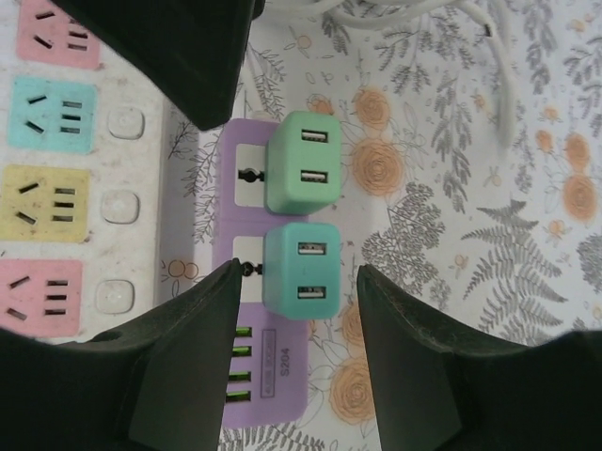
[request] After a horizontal flip of the picture, which one should I tell a viewer is the rightmost, the white power strip at (111, 232) or the purple socket strip at (277, 364)? Return JSON.
[reply] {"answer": "the white power strip"}
[request] Would pulling the white power strip at (111, 232) toward the purple socket strip at (277, 364) mean dragging it to the left in the image? Return JSON.
[reply] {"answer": "no"}
